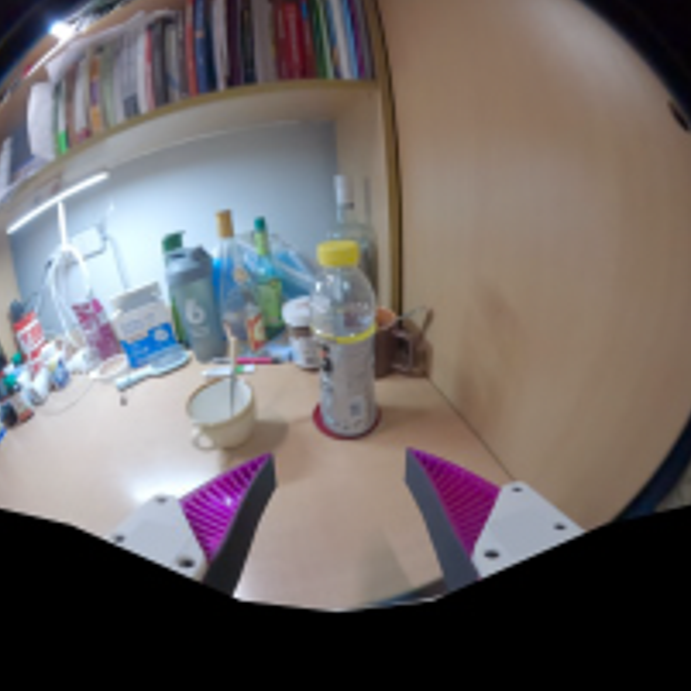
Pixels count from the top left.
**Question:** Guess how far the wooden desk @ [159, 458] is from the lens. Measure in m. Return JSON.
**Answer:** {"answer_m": 0.343}

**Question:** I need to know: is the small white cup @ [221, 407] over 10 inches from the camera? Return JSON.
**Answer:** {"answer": true}

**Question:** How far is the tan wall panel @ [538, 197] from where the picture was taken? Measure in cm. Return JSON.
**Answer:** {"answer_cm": 19.7}

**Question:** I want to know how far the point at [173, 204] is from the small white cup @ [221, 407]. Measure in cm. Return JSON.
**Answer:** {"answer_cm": 57.0}

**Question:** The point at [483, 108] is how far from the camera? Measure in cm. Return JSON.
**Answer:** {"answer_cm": 20.4}

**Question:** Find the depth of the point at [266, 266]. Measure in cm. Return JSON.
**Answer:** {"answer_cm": 55.7}

